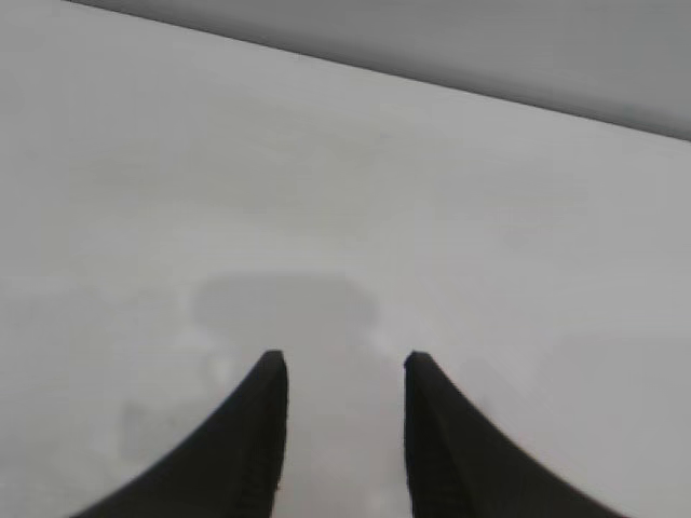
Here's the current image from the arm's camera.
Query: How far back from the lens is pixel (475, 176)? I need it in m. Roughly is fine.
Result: 0.28 meters
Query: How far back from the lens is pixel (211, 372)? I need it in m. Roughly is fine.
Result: 0.25 meters
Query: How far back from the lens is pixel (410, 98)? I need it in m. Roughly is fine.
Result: 0.30 meters
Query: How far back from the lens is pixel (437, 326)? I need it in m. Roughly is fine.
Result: 0.26 meters
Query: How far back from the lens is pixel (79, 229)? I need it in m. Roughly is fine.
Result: 0.26 meters
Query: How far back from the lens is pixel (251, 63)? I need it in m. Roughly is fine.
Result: 0.29 meters
